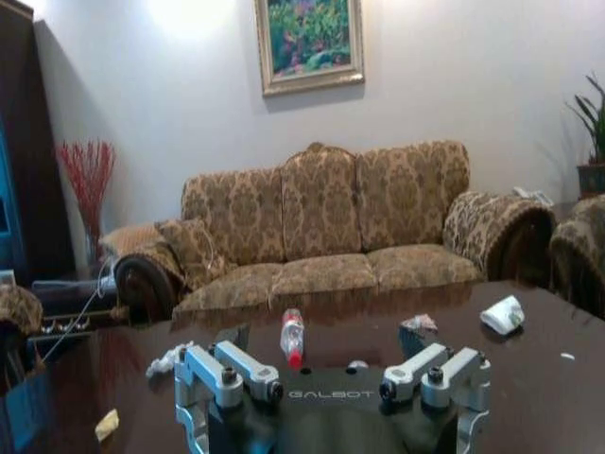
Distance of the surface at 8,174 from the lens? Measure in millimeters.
Along the camera's viewing axis, the surface at 8,174 is 2168 mm out.
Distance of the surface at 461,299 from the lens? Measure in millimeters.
Along the camera's viewing axis, the surface at 461,299 is 1052 mm out.
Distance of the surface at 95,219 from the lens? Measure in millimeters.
Along the camera's viewing axis, the surface at 95,219 is 2422 mm out.
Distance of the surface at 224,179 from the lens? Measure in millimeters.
Along the camera's viewing axis, the surface at 224,179 is 2219 mm out.
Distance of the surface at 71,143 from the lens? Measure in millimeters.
Along the camera's viewing axis, the surface at 71,143 is 2560 mm out.
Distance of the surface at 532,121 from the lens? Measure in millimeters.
Along the camera's viewing axis, the surface at 532,121 is 2285 mm out.
